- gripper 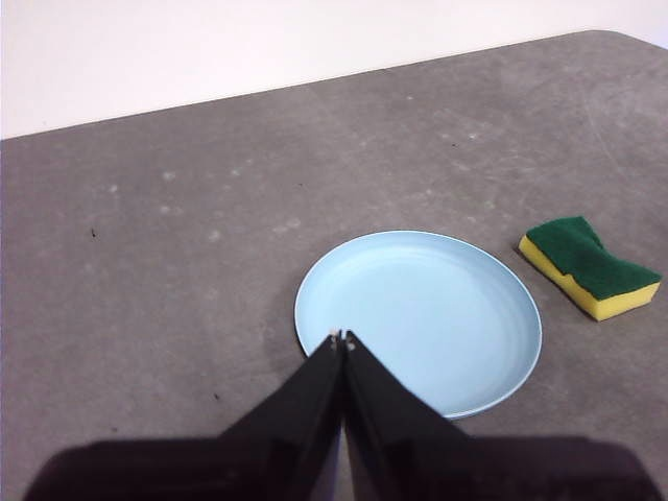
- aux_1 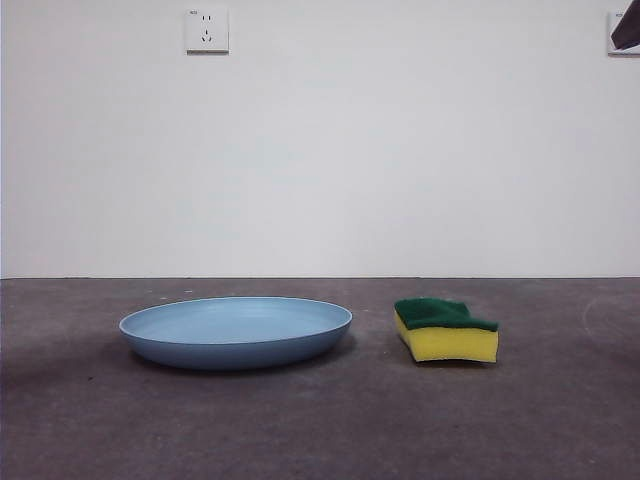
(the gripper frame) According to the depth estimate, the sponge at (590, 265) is 43.4 cm from the camera.
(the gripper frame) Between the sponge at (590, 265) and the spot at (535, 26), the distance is 73.2 cm.
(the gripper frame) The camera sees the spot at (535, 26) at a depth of 96.9 cm.
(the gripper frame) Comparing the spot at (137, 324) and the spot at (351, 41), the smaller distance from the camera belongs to the spot at (137, 324).
